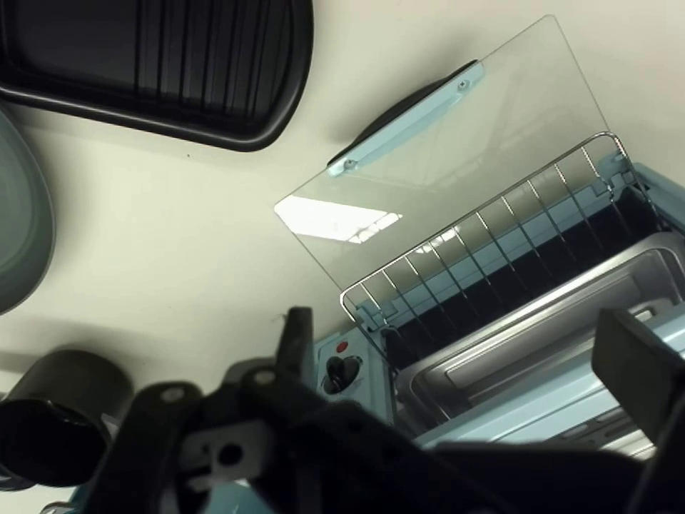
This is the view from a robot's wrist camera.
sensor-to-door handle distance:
38.4 centimeters
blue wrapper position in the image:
blue wrapper not found
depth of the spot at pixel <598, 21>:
39.3 centimeters
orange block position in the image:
orange block not visible
